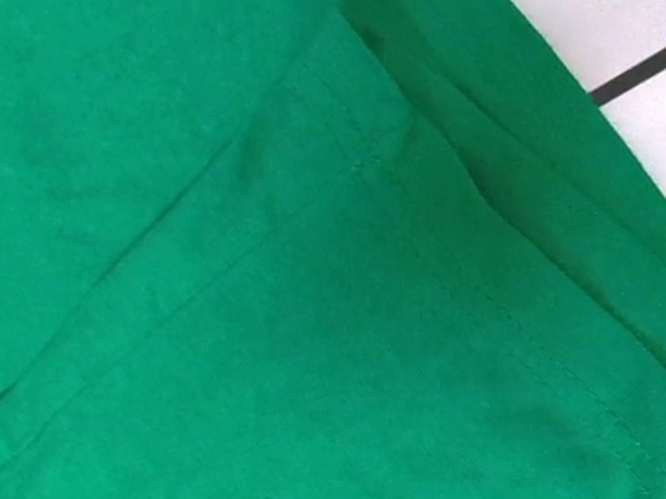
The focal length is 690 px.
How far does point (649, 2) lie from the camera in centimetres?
14.5

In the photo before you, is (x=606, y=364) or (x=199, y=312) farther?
(x=199, y=312)

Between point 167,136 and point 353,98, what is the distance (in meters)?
0.05

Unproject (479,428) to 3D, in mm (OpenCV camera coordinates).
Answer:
(33, 40, 149)

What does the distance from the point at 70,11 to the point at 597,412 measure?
169mm

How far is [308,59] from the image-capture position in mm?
169

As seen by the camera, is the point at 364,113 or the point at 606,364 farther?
the point at 364,113

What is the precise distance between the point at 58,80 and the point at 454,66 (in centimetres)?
10.9

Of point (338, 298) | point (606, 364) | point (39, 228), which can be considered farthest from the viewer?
point (39, 228)

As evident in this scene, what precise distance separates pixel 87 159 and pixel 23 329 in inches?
1.99

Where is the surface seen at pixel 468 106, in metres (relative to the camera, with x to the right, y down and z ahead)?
(0.031, -0.032, 0.156)

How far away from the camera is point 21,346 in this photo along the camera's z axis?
7.56 inches

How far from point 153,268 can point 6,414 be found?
2.42 inches

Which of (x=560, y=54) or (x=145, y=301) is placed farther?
(x=145, y=301)

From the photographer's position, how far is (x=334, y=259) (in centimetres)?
16.4

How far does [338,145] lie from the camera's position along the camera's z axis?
0.17 metres

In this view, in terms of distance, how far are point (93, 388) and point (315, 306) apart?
67mm

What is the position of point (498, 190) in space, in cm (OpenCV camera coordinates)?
(3.7, -1.3, 15.2)

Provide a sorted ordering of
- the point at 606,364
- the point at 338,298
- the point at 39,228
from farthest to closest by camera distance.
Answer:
1. the point at 39,228
2. the point at 338,298
3. the point at 606,364

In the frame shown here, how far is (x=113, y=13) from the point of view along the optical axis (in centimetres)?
18.9

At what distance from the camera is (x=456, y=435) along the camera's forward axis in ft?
0.49

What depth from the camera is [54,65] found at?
0.639 ft

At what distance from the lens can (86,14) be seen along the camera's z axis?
192 millimetres
